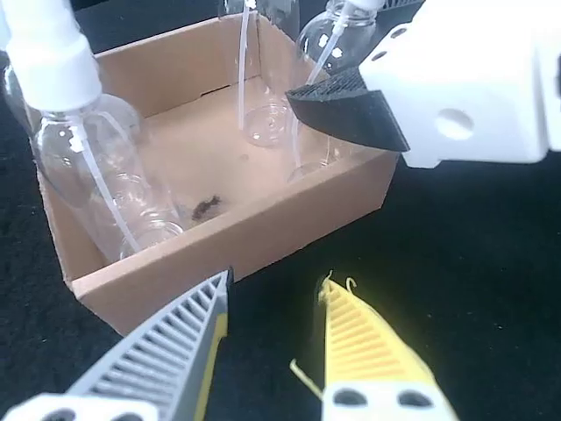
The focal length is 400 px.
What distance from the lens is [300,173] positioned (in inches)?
9.81

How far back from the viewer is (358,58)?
0.17 m

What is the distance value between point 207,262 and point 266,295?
0.04 metres

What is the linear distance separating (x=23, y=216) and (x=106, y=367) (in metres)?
0.20

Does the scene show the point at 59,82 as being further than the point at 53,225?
No

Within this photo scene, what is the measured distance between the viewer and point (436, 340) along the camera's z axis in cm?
18.8

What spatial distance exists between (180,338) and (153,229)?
100 millimetres

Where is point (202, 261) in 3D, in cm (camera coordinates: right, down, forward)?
(-3.0, 2.5, 17.4)

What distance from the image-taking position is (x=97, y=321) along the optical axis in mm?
202

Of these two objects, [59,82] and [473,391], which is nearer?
[59,82]

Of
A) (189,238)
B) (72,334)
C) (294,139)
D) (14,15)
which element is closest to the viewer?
(14,15)

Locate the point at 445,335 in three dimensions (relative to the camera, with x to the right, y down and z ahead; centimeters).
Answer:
(8.3, 6.2, 19.0)

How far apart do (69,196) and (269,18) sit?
14.7cm

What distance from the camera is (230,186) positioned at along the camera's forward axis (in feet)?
0.81

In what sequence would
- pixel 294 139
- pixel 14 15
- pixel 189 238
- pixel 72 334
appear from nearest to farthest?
1. pixel 14 15
2. pixel 189 238
3. pixel 72 334
4. pixel 294 139

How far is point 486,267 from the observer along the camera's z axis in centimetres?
20.9

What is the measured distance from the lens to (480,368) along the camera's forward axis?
0.592ft

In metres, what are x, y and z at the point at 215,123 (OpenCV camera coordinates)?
(-0.038, -0.058, 0.280)

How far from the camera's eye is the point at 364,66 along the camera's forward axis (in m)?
0.13

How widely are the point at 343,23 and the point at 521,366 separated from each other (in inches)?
6.67

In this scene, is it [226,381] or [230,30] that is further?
[230,30]

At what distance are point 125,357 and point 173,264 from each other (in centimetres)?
8.0

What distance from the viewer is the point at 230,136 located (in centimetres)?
27.1
